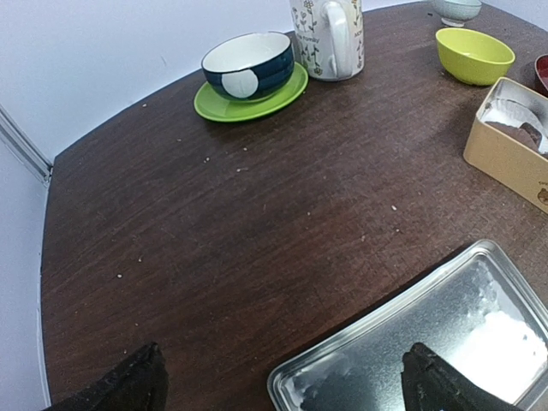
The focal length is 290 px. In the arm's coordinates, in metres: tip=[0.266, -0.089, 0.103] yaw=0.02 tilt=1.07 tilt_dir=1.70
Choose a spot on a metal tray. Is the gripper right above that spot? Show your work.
Metal tray: at (474, 310)
Spot straight below the gripper: (312, 378)
Gap right in the picture: about 0.119 m
Gap up in the picture: about 0.032 m
Picture right, in the arm's axes = (cos(yaw), sin(yaw)) = (cos(0.02), sin(0.02)) = (1.000, 0.020)
Picture up, in the arm's axes = (-sin(yaw), cos(yaw)) = (-0.020, 1.000)
Move = gap right * picture right + gap up * picture up = 0.119 * (1.000, 0.020) + 0.032 * (-0.020, 1.000) = (0.118, 0.034) m
New position = tip + move = (0.266, -0.089) + (0.118, 0.034) = (0.384, -0.055) m
Length of the move = sqrt(0.118^2 + 0.034^2) = 0.123 m
Lined up (within 0.02 m)? 0.123 >= 0.02, so no
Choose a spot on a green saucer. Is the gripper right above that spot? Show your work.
Green saucer: at (214, 107)
Spot straight below the gripper: (312, 378)
Gap right in the picture: about -0.104 m
Gap up in the picture: about 0.295 m
Picture right, in the arm's axes = (cos(yaw), sin(yaw)) = (cos(0.02), sin(0.02)) = (1.000, 0.020)
Picture up, in the arm's axes = (-sin(yaw), cos(yaw)) = (-0.020, 1.000)
Move = gap right * picture right + gap up * picture up = -0.104 * (1.000, 0.020) + 0.295 * (-0.020, 1.000) = (-0.110, 0.293) m
New position = tip + move = (0.266, -0.089) + (-0.110, 0.293) = (0.156, 0.204) m
Length of the move = sqrt((-0.110)^2 + 0.293^2) = 0.313 m
Lined up (within 0.02 m)? 0.313 >= 0.02, so no
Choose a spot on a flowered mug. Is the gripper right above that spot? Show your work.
Flowered mug: at (328, 25)
Spot straight below the gripper: (312, 378)
Gap right in the picture: about 0.049 m
Gap up in the picture: about 0.318 m
Picture right, in the arm's axes = (cos(yaw), sin(yaw)) = (cos(0.02), sin(0.02)) = (1.000, 0.020)
Picture up, in the arm's axes = (-sin(yaw), cos(yaw)) = (-0.020, 1.000)
Move = gap right * picture right + gap up * picture up = 0.049 * (1.000, 0.020) + 0.318 * (-0.020, 1.000) = (0.043, 0.319) m
New position = tip + move = (0.266, -0.089) + (0.043, 0.319) = (0.309, 0.230) m
Length of the move = sqrt(0.043^2 + 0.319^2) = 0.322 m
Lined up (within 0.02 m)? 0.322 >= 0.02, so no
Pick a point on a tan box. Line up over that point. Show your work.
Tan box: at (491, 150)
Spot straight below the gripper: (312, 378)
Gap right in the picture: about 0.173 m
Gap up in the picture: about 0.155 m
Picture right, in the arm's axes = (cos(yaw), sin(yaw)) = (cos(0.02), sin(0.02)) = (1.000, 0.020)
Picture up, in the arm's axes = (-sin(yaw), cos(yaw)) = (-0.020, 1.000)
Move = gap right * picture right + gap up * picture up = 0.173 * (1.000, 0.020) + 0.155 * (-0.020, 1.000) = (0.170, 0.158) m
New position = tip + move = (0.266, -0.089) + (0.170, 0.158) = (0.436, 0.069) m
Length of the move = sqrt(0.170^2 + 0.158^2) = 0.232 m
Already lined up (within 0.02 m)? 0.232 >= 0.02, so no
